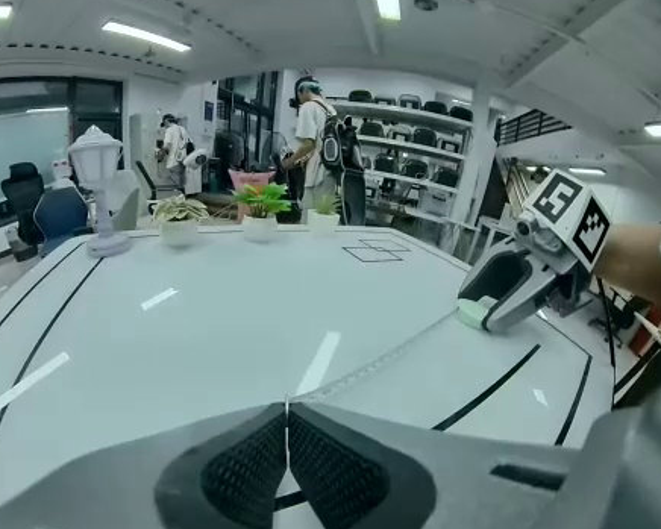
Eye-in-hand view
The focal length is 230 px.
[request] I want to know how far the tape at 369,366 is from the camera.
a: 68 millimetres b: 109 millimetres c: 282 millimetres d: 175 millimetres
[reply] d: 175 millimetres
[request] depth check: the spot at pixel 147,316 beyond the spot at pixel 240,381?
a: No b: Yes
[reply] b: Yes
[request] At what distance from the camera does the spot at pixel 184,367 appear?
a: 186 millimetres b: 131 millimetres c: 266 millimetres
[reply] b: 131 millimetres
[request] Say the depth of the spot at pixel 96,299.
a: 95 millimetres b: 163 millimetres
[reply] b: 163 millimetres
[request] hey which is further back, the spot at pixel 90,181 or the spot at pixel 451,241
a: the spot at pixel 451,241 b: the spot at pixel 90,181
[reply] a: the spot at pixel 451,241
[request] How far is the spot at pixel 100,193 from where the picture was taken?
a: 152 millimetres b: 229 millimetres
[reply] b: 229 millimetres
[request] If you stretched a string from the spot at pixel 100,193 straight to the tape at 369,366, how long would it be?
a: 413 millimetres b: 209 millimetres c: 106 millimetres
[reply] a: 413 millimetres
